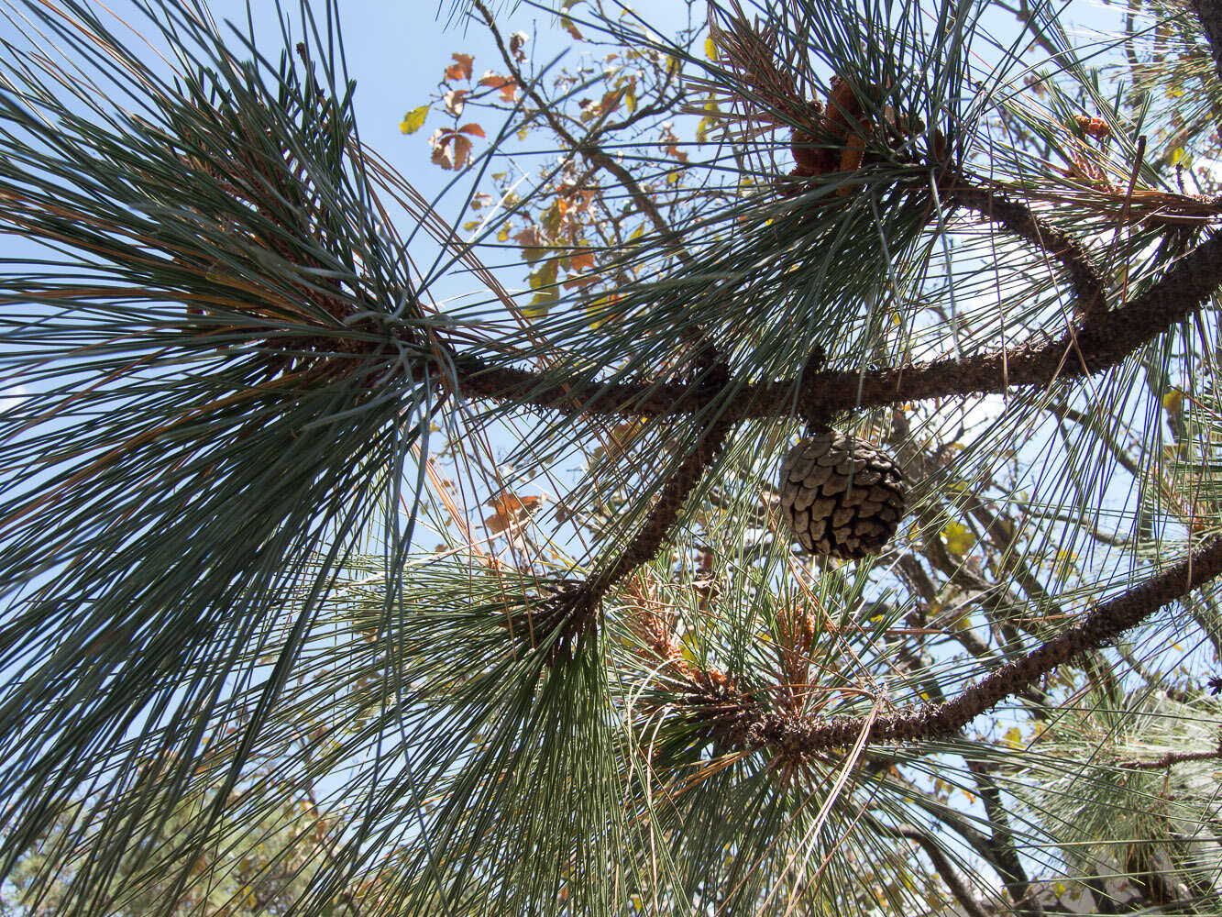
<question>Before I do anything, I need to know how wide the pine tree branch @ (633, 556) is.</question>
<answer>0.014 m</answer>
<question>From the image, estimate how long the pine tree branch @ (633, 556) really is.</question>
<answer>0.165 m</answer>
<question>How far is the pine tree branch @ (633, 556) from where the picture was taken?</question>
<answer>0.628 m</answer>
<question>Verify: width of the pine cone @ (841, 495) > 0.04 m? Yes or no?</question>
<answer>Yes</answer>
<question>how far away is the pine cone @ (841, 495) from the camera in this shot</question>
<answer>0.585 m</answer>
